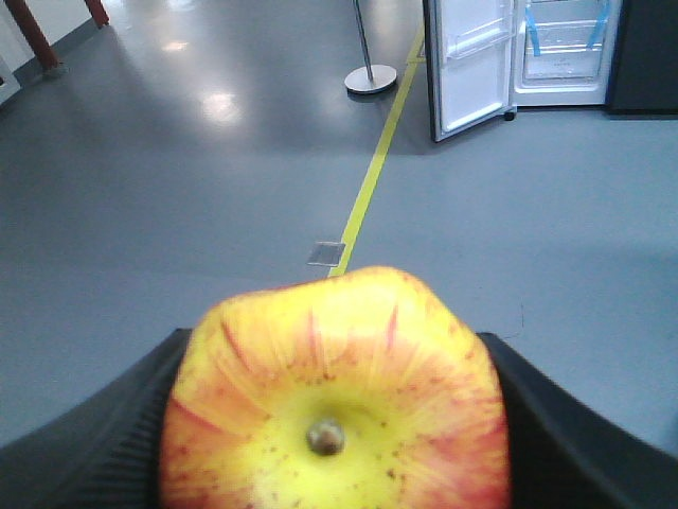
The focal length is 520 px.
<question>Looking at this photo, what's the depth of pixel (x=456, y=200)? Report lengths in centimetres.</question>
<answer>192.3 centimetres</answer>
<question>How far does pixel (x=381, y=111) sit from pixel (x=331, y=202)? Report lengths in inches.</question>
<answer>26.9 inches</answer>
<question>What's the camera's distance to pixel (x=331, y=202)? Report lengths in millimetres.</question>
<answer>2052 millimetres</answer>
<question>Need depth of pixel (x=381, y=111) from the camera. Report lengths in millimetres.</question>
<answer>2498 millimetres</answer>
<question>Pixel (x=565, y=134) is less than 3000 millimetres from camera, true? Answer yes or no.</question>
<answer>Yes</answer>
